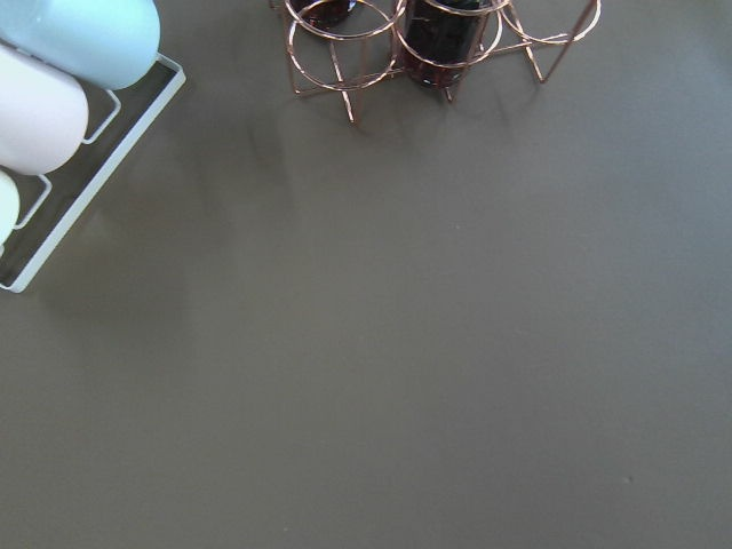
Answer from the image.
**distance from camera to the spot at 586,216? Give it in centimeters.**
approximately 45.6 centimeters

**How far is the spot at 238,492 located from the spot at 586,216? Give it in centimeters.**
approximately 35.7 centimeters

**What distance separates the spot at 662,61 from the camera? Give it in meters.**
approximately 0.500 meters

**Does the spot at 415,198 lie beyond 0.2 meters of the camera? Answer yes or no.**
yes

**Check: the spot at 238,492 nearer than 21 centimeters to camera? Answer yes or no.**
no

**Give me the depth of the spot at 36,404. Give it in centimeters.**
approximately 39.4 centimeters

